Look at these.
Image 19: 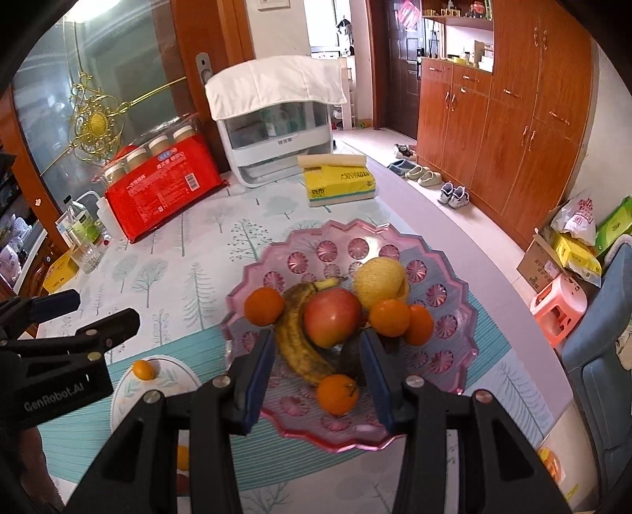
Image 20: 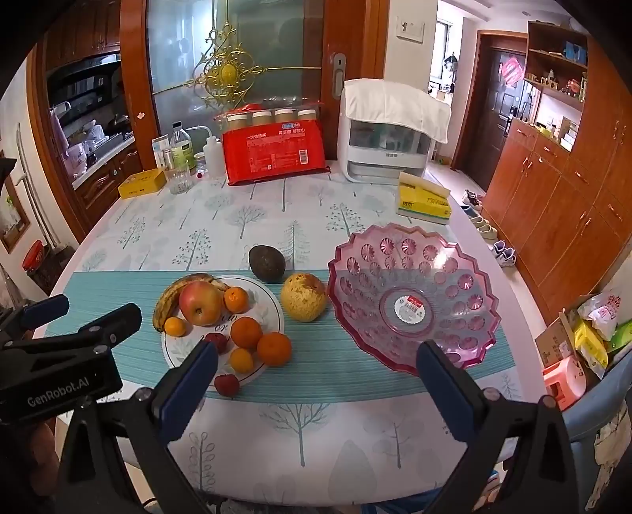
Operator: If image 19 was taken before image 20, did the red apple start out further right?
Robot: Yes.
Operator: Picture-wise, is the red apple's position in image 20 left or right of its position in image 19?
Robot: Left.
